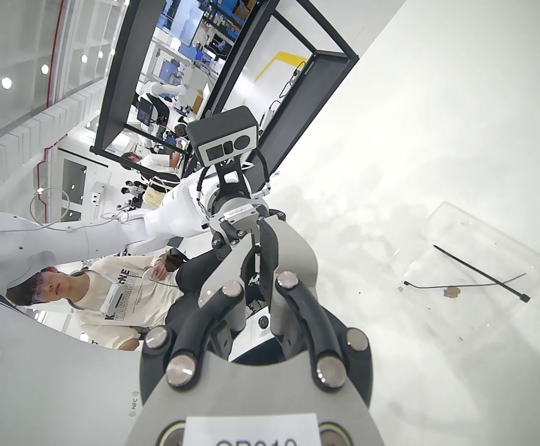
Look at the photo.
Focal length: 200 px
What depth would a depth sensor at the camera report for the spot at [127, 278] in centimeters? Just the number.
Answer: 103.1
At what distance from the camera does the spot at [370, 6] appear in centimeters? Just the number.
Answer: 139.0
From where this photo was taken, how far away is the spot at [318, 213] in centimeters? Just the number.
Answer: 36.3
Estimate the distance that separates the spot at [385, 232] and the spot at [370, 6]. [centimeters] Just the number.
Answer: 211.6
how far is it the spot at [360, 255] to the spot at [318, 213]
[centimeters] Just the number.
Answer: 11.2
Can you tell me which is farther away, the spot at [385, 232] or the spot at [341, 270]?
Answer: spot at [341, 270]
Depth reading at the spot at [128, 388] in centimeters? Just the number.
Answer: 34.0
